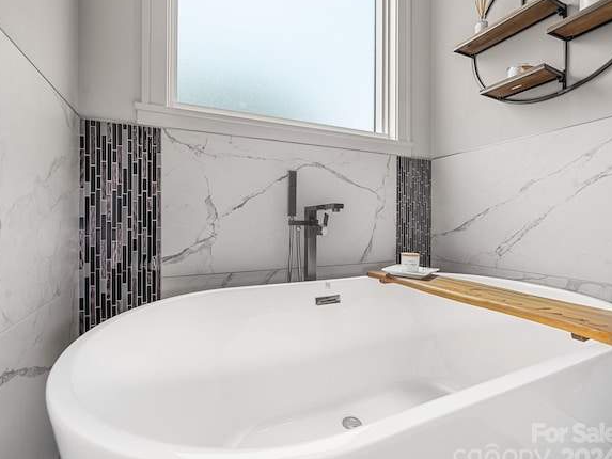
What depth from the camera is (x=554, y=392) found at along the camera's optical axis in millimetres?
629

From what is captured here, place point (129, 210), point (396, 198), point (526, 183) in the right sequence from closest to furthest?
point (129, 210)
point (526, 183)
point (396, 198)

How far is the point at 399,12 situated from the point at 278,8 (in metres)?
0.74

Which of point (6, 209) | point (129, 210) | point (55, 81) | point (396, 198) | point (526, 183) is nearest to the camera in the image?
point (6, 209)

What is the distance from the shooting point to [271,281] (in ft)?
5.29

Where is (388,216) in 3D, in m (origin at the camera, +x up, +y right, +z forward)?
(0.08, 0.47, 1.94)

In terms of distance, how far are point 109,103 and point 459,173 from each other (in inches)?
69.4

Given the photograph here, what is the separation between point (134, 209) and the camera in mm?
1332

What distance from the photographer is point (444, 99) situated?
6.58 feet

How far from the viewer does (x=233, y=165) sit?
1518 mm

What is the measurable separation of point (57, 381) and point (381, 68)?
2.08m

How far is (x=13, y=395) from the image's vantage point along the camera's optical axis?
79 centimetres

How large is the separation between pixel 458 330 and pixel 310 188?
36.7 inches

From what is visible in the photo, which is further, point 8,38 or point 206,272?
point 206,272

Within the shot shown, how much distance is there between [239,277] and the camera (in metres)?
1.53

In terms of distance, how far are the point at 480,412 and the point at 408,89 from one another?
189 centimetres

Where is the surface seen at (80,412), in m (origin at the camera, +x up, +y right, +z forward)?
(-0.26, -0.32, 0.47)

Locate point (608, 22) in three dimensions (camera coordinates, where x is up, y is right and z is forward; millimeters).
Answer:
(790, 1154, 1309)

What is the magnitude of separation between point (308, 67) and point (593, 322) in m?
1.67

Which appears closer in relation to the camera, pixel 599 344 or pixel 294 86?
pixel 599 344

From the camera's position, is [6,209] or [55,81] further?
[55,81]

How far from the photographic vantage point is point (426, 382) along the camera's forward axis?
148 cm

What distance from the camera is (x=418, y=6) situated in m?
2.05
